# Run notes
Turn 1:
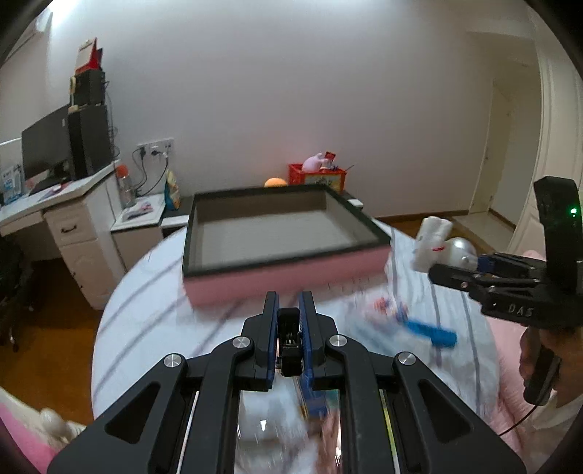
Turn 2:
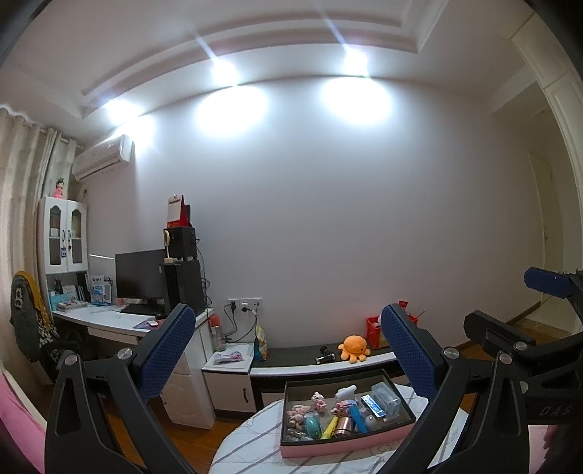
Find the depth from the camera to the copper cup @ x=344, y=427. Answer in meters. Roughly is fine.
It's roughly 0.33 m from the lens.
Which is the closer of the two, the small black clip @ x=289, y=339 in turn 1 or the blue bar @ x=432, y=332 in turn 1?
That's the small black clip.
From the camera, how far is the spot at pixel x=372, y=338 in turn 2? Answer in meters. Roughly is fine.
About 1.32 m.
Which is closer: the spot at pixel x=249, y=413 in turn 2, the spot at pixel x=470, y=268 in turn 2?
It looks like the spot at pixel x=249, y=413 in turn 2 is nearer.
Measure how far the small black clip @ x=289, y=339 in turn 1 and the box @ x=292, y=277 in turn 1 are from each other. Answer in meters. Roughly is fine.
Best guess: 0.17 m.
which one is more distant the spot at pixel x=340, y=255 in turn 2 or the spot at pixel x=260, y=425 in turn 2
Looks like the spot at pixel x=340, y=255 in turn 2.
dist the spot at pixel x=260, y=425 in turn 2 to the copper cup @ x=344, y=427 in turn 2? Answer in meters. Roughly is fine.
That's roughly 0.21 m.
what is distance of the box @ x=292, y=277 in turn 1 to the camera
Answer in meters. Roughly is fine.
Roughly 0.27 m.
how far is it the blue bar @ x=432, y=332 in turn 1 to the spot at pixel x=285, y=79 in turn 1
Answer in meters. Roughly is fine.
Somewhere around 1.43 m.
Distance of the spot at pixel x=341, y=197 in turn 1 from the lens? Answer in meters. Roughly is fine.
I'd estimate 0.42 m.
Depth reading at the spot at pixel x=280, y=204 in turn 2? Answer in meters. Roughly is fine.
Maybe 1.53 m.
